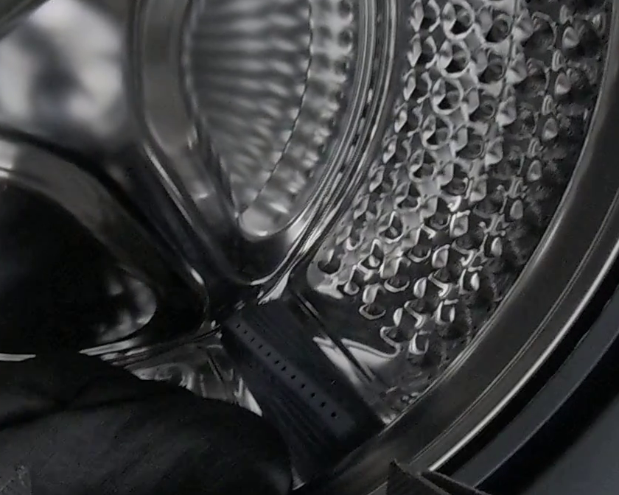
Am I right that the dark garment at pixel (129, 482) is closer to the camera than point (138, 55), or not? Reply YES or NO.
YES.
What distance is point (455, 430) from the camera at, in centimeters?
The z-distance from the camera to point (455, 430) is 14.1 centimeters.
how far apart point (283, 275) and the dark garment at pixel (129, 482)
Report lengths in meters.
The 3D distance between point (283, 275) and the dark garment at pixel (129, 482) comes to 0.260 meters.
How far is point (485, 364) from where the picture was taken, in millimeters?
In camera coordinates, point (485, 364) has a depth of 152 millimeters.
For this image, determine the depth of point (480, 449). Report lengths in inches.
Along the camera's viewing axis, point (480, 449) is 5.2 inches out.
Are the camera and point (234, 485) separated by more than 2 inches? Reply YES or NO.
YES.
